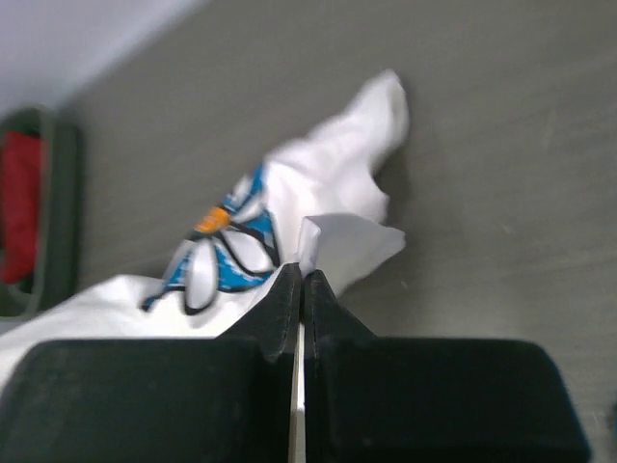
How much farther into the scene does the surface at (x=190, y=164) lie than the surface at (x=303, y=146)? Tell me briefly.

133 mm behind.

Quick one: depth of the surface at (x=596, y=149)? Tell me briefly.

Looks like 266 mm.

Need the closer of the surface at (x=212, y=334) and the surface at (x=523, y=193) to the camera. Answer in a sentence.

Pretty sure it's the surface at (x=523, y=193).

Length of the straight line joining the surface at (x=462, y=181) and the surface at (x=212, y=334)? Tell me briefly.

Close to 257 mm.

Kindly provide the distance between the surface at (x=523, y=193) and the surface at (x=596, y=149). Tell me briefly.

Straight line: 54 mm.

